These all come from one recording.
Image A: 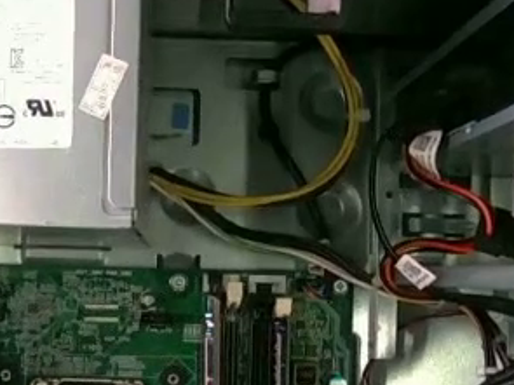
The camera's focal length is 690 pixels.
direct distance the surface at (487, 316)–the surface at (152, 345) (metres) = 0.143
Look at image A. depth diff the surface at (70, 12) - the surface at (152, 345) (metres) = -0.131
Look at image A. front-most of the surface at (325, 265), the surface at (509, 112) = surface at (509, 112)
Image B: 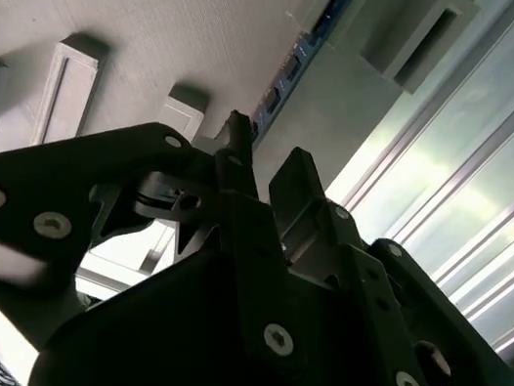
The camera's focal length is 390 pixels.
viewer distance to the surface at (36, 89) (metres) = 0.167
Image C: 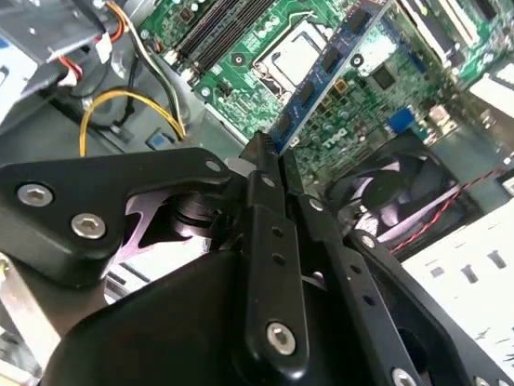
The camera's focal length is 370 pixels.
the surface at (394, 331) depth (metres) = 0.082
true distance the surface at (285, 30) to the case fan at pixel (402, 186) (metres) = 0.162
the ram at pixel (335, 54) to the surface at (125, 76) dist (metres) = 0.250
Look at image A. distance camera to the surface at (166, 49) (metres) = 0.329
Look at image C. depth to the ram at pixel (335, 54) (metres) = 0.158
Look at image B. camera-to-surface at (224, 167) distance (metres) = 0.114
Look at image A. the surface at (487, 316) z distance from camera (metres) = 0.296
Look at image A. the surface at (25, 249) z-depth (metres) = 0.302
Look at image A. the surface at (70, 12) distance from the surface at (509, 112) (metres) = 0.134
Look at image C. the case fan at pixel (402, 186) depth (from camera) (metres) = 0.275
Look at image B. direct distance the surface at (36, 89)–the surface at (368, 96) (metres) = 0.149
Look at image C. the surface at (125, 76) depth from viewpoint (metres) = 0.344
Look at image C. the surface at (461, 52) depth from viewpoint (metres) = 0.327
